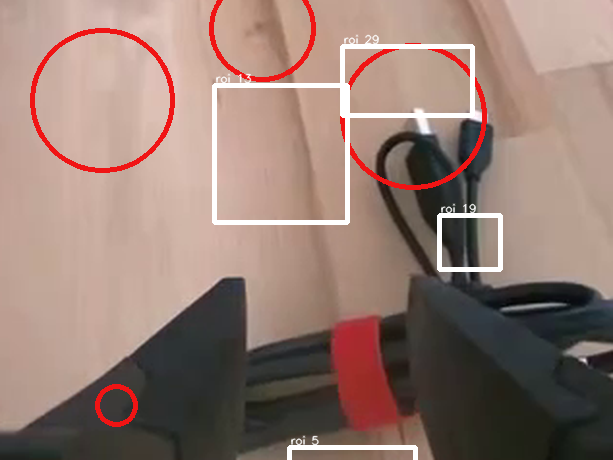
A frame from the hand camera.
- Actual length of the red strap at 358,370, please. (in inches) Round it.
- 1 inch
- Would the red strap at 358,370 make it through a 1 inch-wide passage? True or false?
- true
